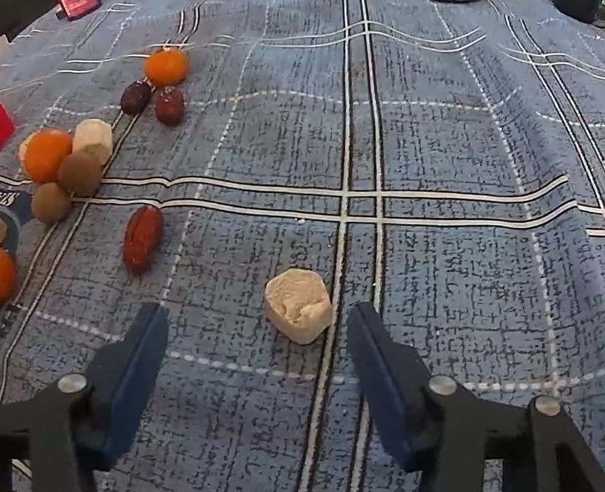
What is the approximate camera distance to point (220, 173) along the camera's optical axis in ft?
0.599

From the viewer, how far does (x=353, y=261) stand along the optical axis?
0.149 metres

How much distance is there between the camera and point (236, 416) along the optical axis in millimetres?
118

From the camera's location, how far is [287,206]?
16.9cm

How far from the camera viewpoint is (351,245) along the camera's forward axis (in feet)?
0.503

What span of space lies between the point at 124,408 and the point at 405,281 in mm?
107

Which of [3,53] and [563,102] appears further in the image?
[3,53]

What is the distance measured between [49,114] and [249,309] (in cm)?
22.7

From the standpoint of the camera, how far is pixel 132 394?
0.074 meters

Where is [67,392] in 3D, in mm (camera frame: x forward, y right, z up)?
(64, -47, -32)

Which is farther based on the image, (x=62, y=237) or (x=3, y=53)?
(x=3, y=53)

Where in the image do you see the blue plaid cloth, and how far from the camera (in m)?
(476, 118), 0.190 m

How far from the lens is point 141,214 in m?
0.157

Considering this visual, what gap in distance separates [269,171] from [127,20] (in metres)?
0.305

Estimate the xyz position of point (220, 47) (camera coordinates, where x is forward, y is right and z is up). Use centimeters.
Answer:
(25.8, -6.0, 15.2)

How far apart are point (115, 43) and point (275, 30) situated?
0.164m

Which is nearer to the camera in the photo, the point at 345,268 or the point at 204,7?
the point at 345,268

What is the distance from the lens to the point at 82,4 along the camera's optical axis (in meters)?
0.377
